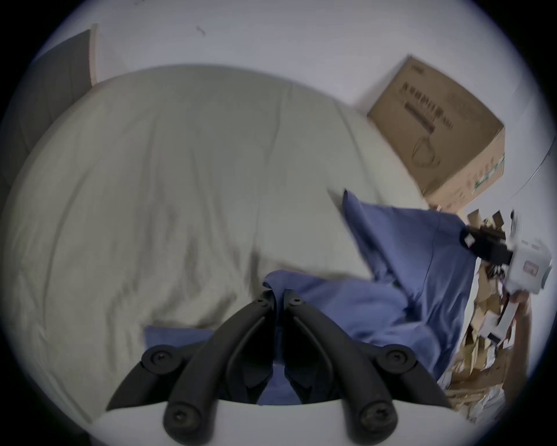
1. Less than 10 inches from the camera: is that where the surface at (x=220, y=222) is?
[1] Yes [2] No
1
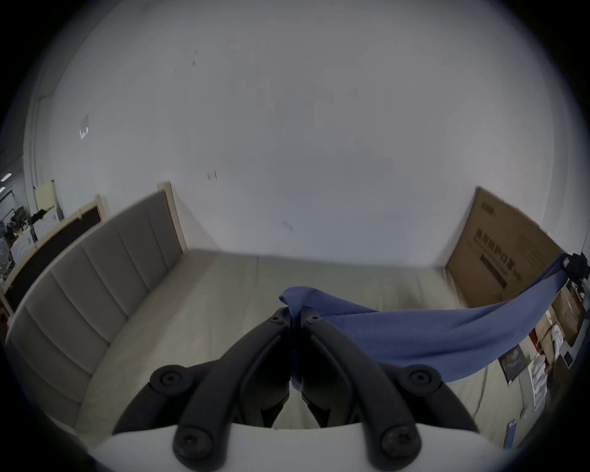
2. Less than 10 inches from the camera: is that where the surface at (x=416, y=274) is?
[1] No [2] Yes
1
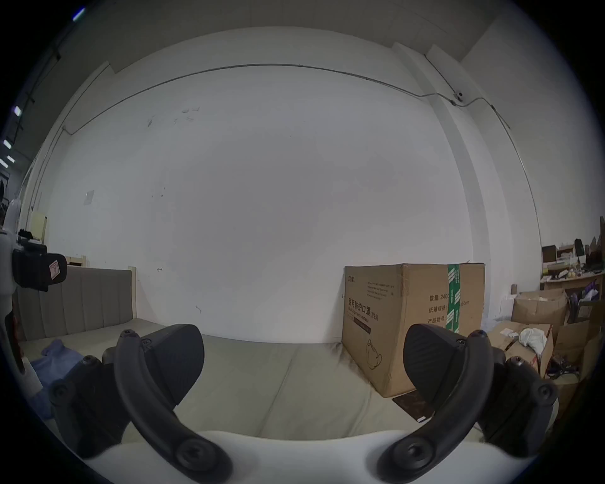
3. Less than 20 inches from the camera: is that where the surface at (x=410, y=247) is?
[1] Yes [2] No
2
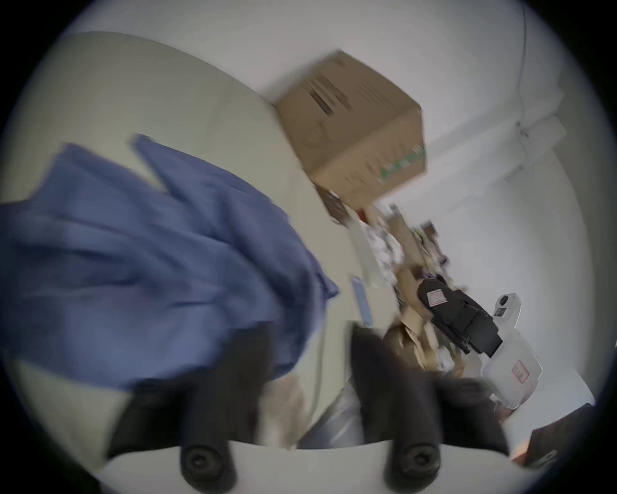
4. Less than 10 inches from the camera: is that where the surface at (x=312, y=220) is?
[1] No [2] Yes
1
